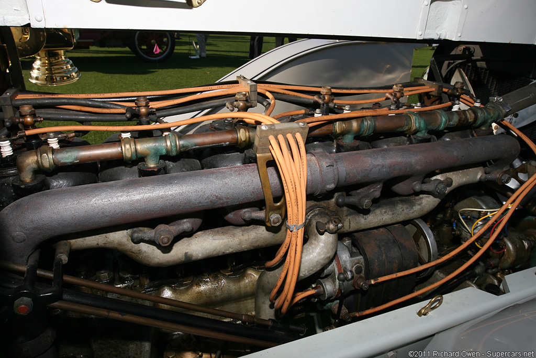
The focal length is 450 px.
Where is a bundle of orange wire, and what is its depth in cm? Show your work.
Pixel: (294, 215)
Edge pixels: (285, 312), (291, 134)
Span in pixels = √((291 - 285)² + (312 - 134)²) = 178 px
True span ≈ 32.1 cm
Depth = focal length × true span / span in pixels = 450 × 32.1 / 178 = 81.2 cm
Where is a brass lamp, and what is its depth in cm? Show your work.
Pixel: (54, 60)
Edge pixels: (47, 85), (64, 28)
Span in pixels = √((64 - 47)² + (85 - 28)²) = 59 px
True span ≈ 16.2 cm
Depth = focal length × true span / span in pixels = 450 × 16.2 / 59 = 123.6 cm
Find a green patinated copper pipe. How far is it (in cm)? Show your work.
Pixel: (127, 150)
Edge pixels: (17, 164), (253, 133)
Span in pixels = √((253 - 17)² + (164 - 133)²) = 238 px
True span ≈ 43.4 cm
Depth = focal length × true span / span in pixels = 450 × 43.4 / 238 = 82.1 cm
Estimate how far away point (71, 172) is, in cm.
84.7
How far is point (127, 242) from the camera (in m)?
0.857
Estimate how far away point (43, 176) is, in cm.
80.3
